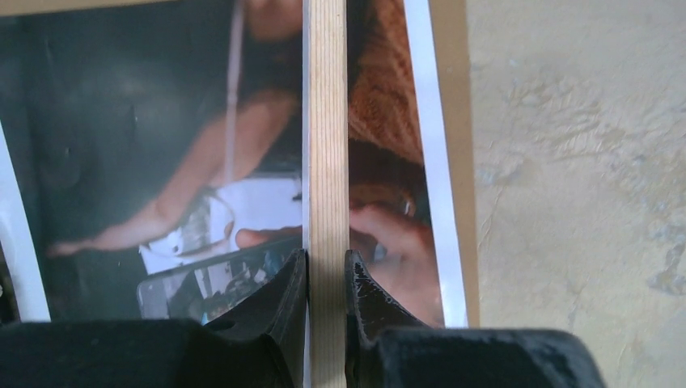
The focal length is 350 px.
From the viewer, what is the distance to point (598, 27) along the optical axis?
0.811 ft

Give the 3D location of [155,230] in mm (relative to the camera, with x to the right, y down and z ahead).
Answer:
(-129, 22, 232)

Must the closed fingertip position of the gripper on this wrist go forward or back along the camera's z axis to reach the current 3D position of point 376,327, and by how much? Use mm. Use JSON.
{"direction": "back", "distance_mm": 115}

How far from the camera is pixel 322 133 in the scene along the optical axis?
0.140 m

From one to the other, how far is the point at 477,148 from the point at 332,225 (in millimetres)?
159

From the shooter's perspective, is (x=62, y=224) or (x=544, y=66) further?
(x=544, y=66)

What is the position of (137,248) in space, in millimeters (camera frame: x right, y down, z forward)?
(-141, 34, 232)

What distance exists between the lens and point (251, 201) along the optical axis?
9.26 inches

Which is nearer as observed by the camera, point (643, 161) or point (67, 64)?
point (67, 64)

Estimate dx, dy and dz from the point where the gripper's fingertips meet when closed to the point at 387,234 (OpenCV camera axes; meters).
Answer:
(0.035, 0.001, 0.095)

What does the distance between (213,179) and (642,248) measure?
0.322m

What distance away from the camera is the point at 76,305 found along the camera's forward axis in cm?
23.1

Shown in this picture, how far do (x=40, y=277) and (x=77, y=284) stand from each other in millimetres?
23

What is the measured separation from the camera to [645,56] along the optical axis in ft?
0.826

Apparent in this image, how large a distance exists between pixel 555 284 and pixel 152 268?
0.955 ft

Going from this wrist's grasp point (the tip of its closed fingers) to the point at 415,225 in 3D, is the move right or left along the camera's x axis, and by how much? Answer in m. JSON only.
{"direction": "right", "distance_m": 0.055}

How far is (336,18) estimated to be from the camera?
14.3cm

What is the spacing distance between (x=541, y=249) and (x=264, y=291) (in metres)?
0.235

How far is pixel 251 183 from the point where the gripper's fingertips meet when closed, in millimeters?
109

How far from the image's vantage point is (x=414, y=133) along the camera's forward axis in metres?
0.239

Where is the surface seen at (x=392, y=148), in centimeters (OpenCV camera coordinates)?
(3.1, -3.4, 23.9)

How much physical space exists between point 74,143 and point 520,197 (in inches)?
12.11

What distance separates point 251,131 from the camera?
0.232 metres

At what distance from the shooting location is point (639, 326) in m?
0.269

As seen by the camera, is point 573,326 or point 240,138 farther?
point 573,326
